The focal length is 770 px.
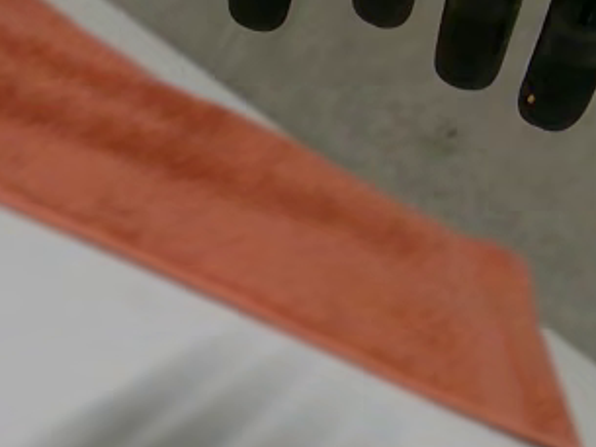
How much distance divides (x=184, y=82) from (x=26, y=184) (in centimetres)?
30.7

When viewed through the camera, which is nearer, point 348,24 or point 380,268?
point 380,268

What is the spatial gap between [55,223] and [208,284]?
0.076 m

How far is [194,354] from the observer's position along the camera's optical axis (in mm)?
316

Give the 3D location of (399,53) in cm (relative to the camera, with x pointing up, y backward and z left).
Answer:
(13.2, -62.6, -7.8)

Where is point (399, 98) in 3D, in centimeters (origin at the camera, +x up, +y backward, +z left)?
(9.8, -63.2, -7.9)

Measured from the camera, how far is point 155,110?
0.458 meters

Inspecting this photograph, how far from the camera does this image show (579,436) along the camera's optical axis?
465mm

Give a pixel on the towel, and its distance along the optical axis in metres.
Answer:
[202, 209], 0.417 metres

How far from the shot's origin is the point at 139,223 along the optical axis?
1.225ft

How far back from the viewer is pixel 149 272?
351mm

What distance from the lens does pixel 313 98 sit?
0.660 m

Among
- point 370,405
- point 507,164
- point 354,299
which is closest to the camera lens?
point 370,405

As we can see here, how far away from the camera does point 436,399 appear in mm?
394

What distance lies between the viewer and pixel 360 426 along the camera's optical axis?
1.107ft

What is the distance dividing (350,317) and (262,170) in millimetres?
115

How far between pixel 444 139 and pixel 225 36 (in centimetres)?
21.1

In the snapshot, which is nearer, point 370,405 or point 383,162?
point 370,405
